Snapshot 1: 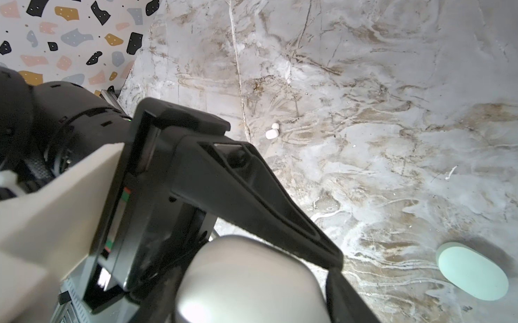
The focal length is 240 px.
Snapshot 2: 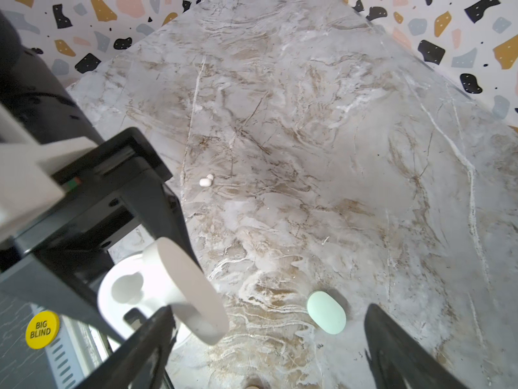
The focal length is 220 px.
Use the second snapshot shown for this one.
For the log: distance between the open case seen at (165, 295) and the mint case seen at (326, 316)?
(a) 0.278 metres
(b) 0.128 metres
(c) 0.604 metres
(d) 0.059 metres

(a)

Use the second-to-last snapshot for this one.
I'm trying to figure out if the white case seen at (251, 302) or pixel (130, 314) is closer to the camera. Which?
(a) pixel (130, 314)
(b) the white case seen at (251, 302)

(b)

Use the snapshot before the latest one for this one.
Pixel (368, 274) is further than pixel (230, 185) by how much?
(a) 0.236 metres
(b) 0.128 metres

(a)

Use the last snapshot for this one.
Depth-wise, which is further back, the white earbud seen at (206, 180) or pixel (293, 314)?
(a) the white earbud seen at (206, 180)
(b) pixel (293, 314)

(a)

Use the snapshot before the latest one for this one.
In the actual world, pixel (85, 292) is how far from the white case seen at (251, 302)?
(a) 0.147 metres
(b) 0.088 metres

(b)

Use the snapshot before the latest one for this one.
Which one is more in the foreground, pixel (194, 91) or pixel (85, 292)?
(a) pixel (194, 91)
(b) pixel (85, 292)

(b)

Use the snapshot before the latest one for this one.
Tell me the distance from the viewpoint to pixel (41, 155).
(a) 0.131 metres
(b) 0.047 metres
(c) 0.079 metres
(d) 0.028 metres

(a)

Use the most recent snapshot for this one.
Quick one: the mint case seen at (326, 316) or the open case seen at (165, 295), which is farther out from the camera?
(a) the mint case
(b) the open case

(a)

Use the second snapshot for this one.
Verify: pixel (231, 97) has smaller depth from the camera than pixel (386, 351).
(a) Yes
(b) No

(b)

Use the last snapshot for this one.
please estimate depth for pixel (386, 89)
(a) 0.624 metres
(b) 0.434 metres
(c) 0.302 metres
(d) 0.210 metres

(b)

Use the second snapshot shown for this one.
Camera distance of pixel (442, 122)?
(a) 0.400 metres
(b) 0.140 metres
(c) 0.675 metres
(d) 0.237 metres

(a)

